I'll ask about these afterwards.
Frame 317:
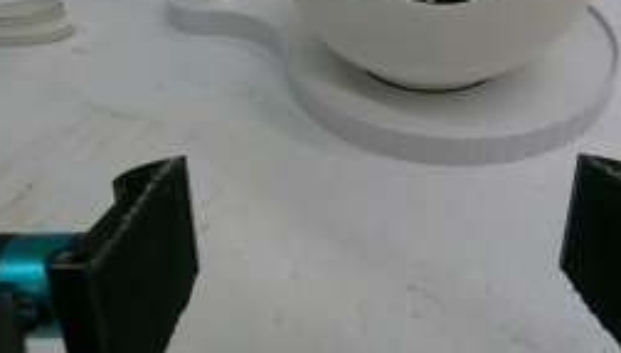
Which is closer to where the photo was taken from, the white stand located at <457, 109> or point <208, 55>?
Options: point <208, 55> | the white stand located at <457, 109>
the white stand located at <457, 109>
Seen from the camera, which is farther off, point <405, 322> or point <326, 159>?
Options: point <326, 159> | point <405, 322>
point <326, 159>
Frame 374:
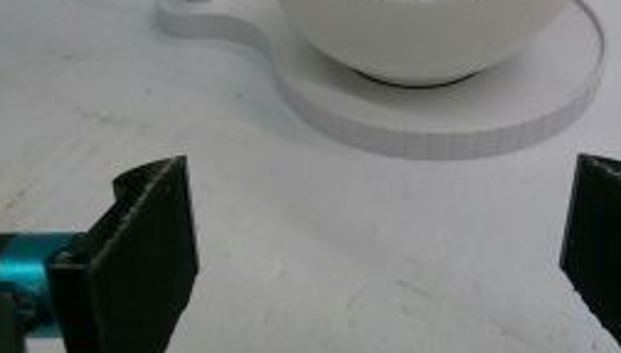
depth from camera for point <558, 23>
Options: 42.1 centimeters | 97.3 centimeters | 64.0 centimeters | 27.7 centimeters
27.7 centimeters
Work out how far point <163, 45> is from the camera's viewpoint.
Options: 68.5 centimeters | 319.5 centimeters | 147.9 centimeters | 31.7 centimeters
31.7 centimeters
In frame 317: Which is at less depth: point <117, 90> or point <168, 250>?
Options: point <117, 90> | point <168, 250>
point <168, 250>
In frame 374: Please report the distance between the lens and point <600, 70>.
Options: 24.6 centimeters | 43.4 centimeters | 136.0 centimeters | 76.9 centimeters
24.6 centimeters
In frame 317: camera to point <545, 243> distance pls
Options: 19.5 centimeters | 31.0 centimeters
19.5 centimeters
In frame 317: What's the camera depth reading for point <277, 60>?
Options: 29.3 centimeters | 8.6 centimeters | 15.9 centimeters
29.3 centimeters
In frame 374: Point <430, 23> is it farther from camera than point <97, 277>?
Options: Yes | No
Yes
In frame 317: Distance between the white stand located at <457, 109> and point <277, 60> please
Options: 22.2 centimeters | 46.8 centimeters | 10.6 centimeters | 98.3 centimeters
10.6 centimeters
